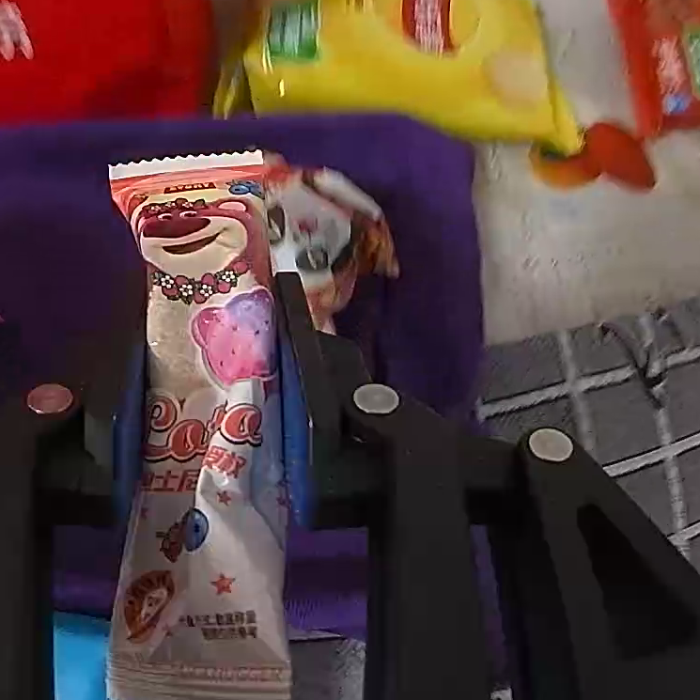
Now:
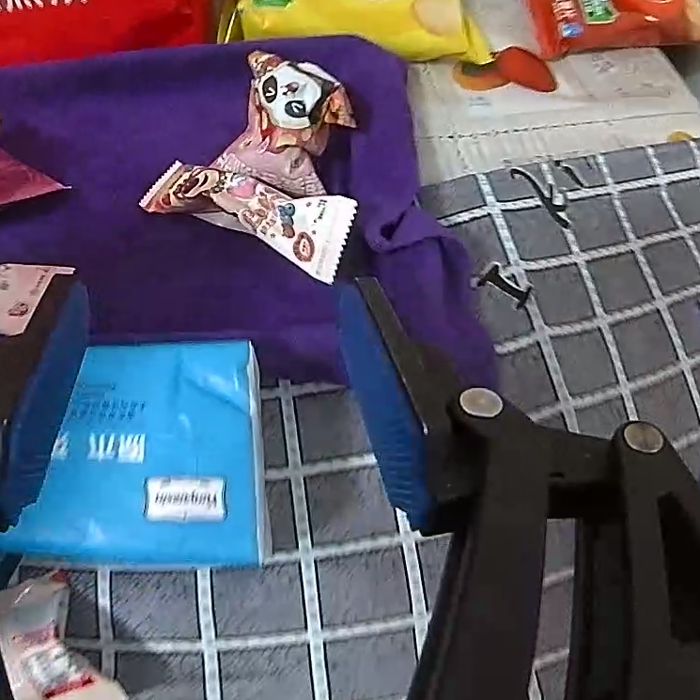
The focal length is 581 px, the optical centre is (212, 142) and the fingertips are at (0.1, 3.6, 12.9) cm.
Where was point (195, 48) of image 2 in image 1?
[181, 122]
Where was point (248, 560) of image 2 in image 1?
out of view
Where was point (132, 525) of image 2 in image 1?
out of view
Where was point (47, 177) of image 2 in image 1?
out of view
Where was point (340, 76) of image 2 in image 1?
[379, 189]
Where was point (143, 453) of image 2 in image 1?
out of view
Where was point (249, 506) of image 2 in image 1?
out of view
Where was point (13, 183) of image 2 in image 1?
out of view
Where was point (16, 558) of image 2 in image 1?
out of view
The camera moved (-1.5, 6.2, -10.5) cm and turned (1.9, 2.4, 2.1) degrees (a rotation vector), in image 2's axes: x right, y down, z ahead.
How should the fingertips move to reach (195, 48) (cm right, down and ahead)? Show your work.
Match in image 1: (181, 122)
Lens distortion: small
With the camera's turn undone = (181, 122) rotated by (-1.9, -2.4, -2.1) degrees = (156, 143)
Disparity in y = 143 − 48 = 95 px
Pixels from centre = 143 − 142 = 1 px
Depth = (focal length × move down − pixels from centre × move ahead) / disparity = (581 × 6.2 − 1 × (-10.5)) / 95 = (3602.2 − (-10.5)) / 95 = 3612.7 / 95 = 38.0 cm
Right of the camera = (x − centre x) × depth / focal length = (195 − 212) × 38.0 / 581 = -1.1 cm
Down from the camera = (y − centre y) × depth / focal length = (48 − 142) × 38.0 / 581 = -6.1 cm
Offset = (right, down, depth) − fingertips = (-1.1, -6.1, 38.0) − (0.1, 3.6, 12.9) = (-1.2, -9.7, 25.1) cm
Between the fingers? no
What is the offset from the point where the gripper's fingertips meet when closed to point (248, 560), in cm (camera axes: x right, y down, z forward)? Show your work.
Match in image 1: out of view, so can't triangulate
Depth ≈ 15.4 cm
Right of the camera ≈ 1.2 cm
Down from the camera ≈ 13.7 cm
Offset = (right, down, depth) − fingertips = (1.2, 13.7, 15.4) − (0.1, 3.6, 12.9) = (1.1, 10.1, 2.5) cm
Between the fingers? no
